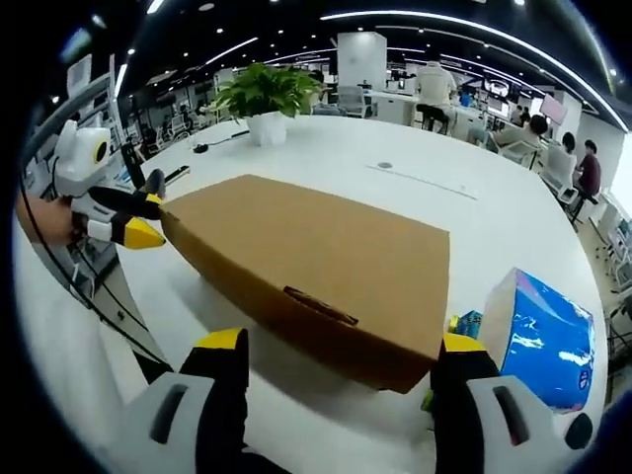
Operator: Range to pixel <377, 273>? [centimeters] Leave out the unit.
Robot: 12.7
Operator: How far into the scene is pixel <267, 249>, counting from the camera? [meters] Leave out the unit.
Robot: 0.141
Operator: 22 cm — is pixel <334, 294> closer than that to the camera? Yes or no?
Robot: yes
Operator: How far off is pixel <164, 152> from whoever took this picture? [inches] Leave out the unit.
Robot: 39.4
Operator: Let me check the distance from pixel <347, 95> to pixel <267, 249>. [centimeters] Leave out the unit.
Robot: 333.0
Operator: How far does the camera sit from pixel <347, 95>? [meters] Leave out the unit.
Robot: 2.604
